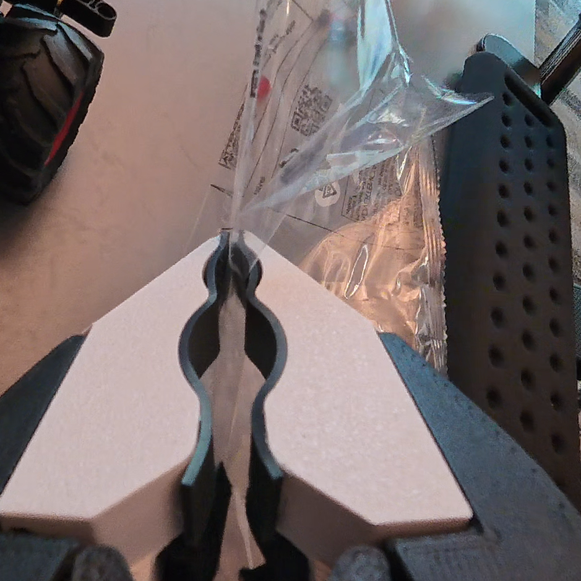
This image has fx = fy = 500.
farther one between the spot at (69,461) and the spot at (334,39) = the spot at (334,39)
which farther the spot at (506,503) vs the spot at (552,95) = the spot at (552,95)
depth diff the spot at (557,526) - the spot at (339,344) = -3 cm
